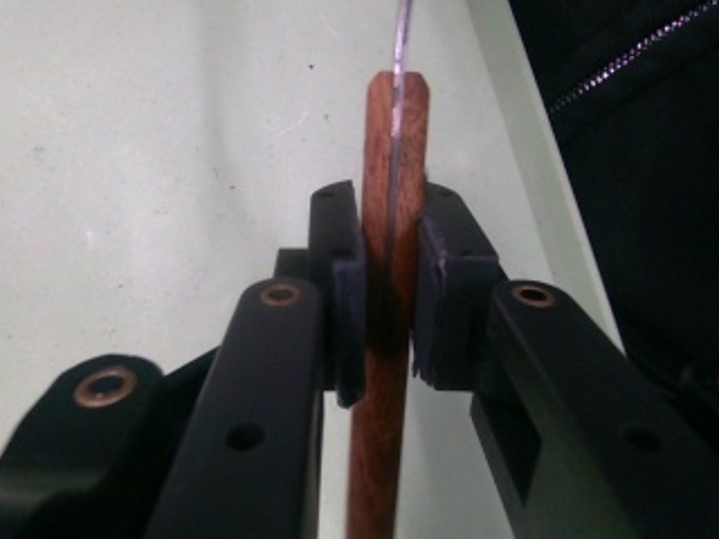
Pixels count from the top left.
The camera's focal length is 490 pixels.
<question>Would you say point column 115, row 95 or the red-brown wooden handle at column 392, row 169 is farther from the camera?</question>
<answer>point column 115, row 95</answer>
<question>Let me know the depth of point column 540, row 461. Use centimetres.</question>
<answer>6.4</answer>
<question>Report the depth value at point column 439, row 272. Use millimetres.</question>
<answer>83</answer>
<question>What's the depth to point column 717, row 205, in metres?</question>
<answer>0.170</answer>
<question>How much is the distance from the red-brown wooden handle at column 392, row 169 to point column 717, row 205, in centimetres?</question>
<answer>14.1</answer>
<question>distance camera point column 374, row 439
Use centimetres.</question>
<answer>9.5</answer>
